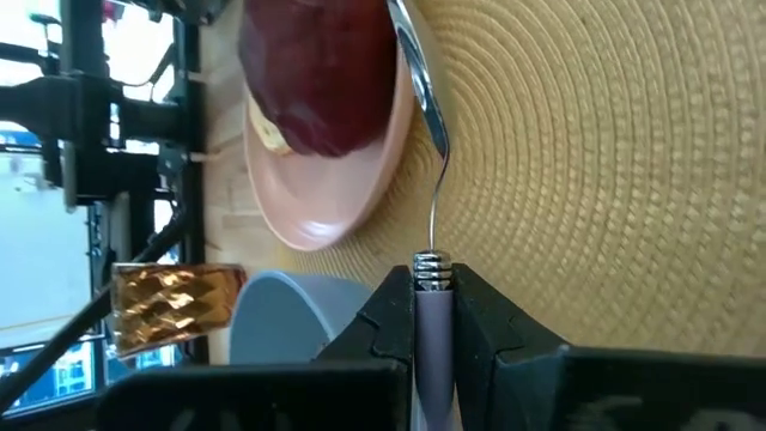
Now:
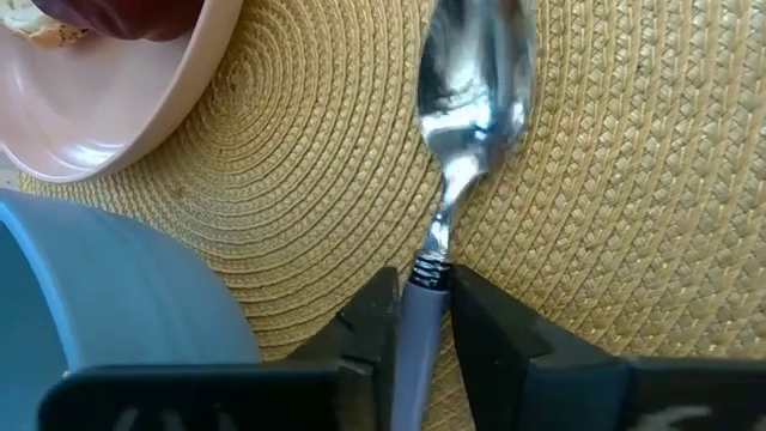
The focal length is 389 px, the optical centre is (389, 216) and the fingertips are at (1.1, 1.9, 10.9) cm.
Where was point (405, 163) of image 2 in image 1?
[550, 232]
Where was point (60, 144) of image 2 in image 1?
[303, 223]
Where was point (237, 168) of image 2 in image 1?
[419, 234]
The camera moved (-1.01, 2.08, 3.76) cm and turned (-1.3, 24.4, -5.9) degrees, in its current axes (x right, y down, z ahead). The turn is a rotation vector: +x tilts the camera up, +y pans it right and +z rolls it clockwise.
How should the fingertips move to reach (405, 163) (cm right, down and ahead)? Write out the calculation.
In image 1: (550, 232)
Lens distortion: small
With the camera's turn undone = (550, 232) rotated by (1.3, -24.4, 5.9) degrees = (374, 229)
Disparity in y = 229 − 163 = 66 px
Pixels from centre = 229 − 216 = 13 px
Depth = (focal length × move down − pixels from centre × move ahead) ÷ disparity = (389 × 2.08 − 13 × 3.76) ÷ 66 = (809.12 − 48.88) ÷ 66 = 760.24 ÷ 66 = 11.5 cm
Right of the camera = (x − centre x) × depth ÷ focal length = (405 − 389) × 11.5 ÷ 389 = 0.5 cm
Down from the camera = (y − centre y) × depth ÷ focal length = (163 − 216) × 11.5 ÷ 389 = -1.6 cm
Offset = (right, down, depth) − fingertips = (0.5, -1.6, 11.5) − (1.1, 1.9, 10.9) = (-0.6, -3.5, 0.6) cm
Between the fingers? no
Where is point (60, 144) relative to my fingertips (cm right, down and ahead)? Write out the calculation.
In image 1: (303, 223)
Lens distortion: small
With the camera's turn undone = (303, 223) rotated by (1.3, -24.4, 5.9) degrees = (98, 194)
Disparity in y = 194 − 144 = 50 px
Pixels from centre = 194 − 216 = -22 px
Depth = (focal length × move down − pixels from centre × move ahead) ÷ disparity = (389 × 2.08 − (-22) × 3.76) ÷ 50 = (809.12 − (-82.72)) ÷ 50 = 891.84 ÷ 50 = 17.8 cm
Right of the camera ≈ -15.3 cm
Down from the camera ≈ -3.3 cm
Offset = (right, down, depth) − fingertips = (-15.3, -3.3, 17.8) − (1.1, 1.9, 10.9) = (-16.4, -5.2, 6.9) cm
Between the fingers? no
